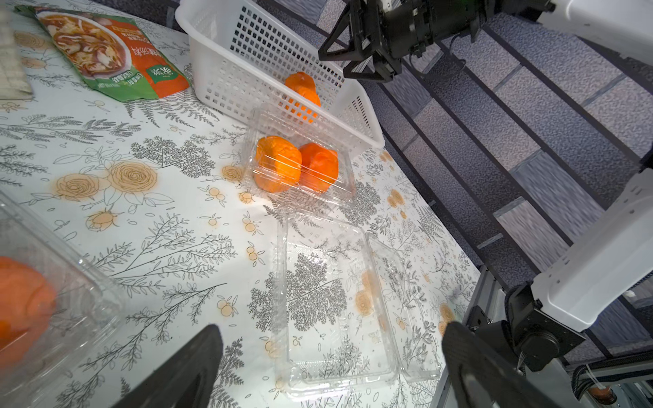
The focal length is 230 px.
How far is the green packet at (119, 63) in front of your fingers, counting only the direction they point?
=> 10.9 in
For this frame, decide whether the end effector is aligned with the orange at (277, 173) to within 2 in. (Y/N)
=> N
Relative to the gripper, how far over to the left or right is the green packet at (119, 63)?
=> 10.7 in to the left
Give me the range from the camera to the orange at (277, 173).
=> 11.7 in
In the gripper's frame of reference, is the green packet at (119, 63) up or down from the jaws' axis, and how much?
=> 4.1 in up
